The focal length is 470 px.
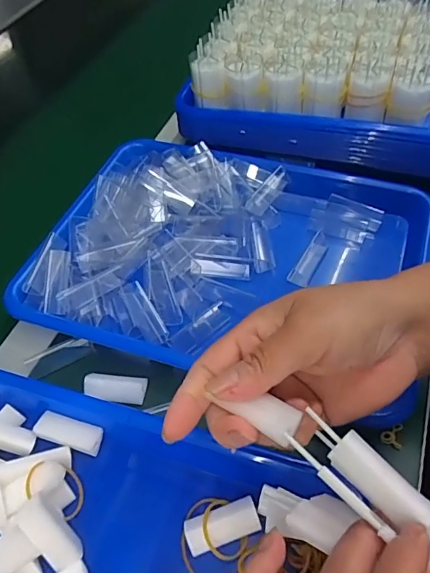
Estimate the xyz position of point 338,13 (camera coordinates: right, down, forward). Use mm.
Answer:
(139, -307, 523)

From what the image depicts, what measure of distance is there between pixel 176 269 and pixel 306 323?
8.03 inches

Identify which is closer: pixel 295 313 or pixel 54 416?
pixel 295 313

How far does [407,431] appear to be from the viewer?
0.32m

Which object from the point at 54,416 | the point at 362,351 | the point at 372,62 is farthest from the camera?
the point at 372,62

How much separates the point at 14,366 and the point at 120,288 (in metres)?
0.11

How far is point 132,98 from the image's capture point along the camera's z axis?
0.82 metres

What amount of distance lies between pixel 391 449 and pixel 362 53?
37.6 cm

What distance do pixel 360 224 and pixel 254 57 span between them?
7.89 inches

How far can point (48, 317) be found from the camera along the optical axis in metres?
0.38

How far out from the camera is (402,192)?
44.8 cm

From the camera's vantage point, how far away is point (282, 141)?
0.48m

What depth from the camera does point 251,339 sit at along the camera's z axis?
0.24m

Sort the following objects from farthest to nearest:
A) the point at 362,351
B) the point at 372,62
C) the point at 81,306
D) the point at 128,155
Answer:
1. the point at 128,155
2. the point at 372,62
3. the point at 81,306
4. the point at 362,351

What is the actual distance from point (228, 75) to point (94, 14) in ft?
2.89

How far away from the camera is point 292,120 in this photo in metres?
0.46

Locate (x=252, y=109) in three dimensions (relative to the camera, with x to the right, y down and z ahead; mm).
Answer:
(38, -182, 477)

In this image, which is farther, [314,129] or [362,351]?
[314,129]

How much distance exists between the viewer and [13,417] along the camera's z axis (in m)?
0.34

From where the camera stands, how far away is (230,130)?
0.49m

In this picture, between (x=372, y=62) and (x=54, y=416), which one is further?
(x=372, y=62)

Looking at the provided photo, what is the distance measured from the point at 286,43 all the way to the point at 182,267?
10.71 inches

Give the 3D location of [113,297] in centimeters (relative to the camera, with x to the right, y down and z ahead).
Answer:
(-8.6, 1.0, 39.5)
